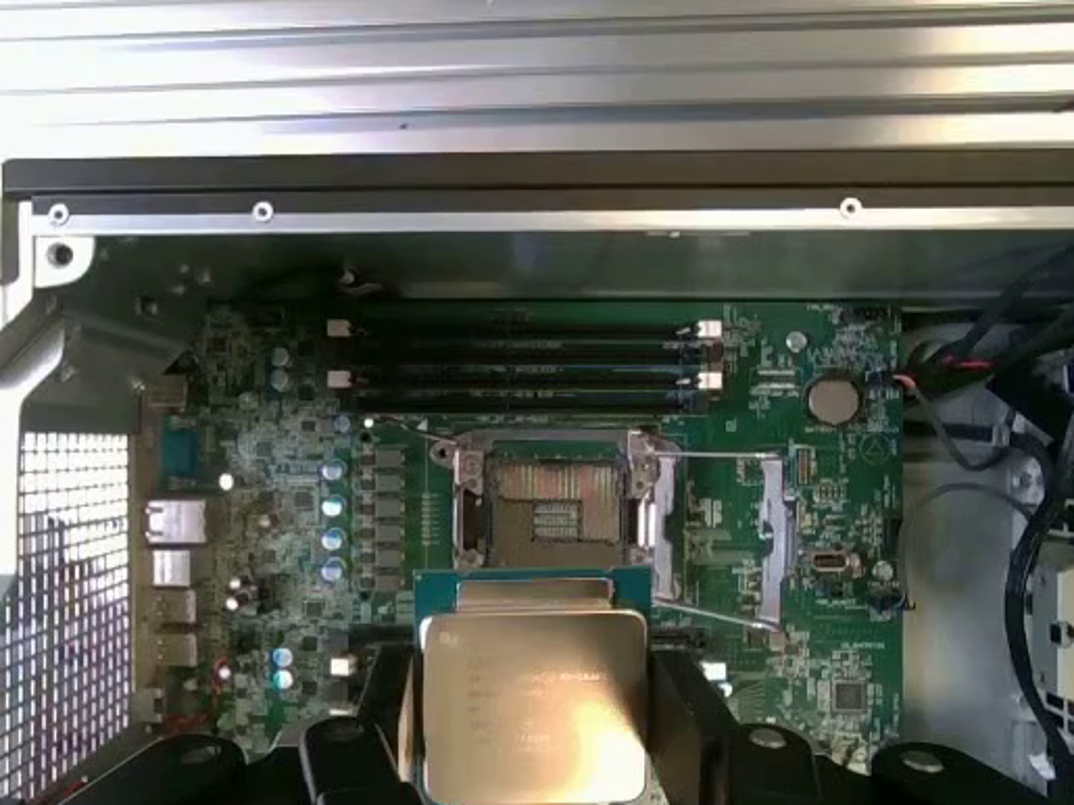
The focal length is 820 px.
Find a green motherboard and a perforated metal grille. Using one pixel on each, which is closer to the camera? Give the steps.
Green motherboard: at (328, 416), depth ≈ 34.4 cm
Perforated metal grille: at (59, 639), depth ≈ 24.7 cm
Comparison: 24.7 < 34.4
Answer: perforated metal grille
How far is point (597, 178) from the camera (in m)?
0.188
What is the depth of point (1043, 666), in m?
0.258
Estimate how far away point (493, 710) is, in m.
0.136
